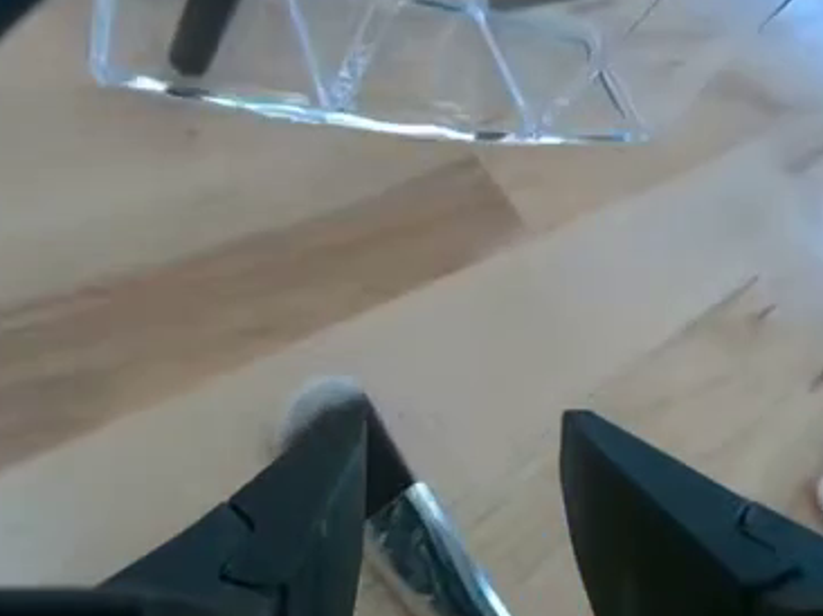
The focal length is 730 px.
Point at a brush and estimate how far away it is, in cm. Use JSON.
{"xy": [426, 567], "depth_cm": 14.0}
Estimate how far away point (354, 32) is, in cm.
21.7
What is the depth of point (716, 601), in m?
0.06
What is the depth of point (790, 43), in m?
0.36
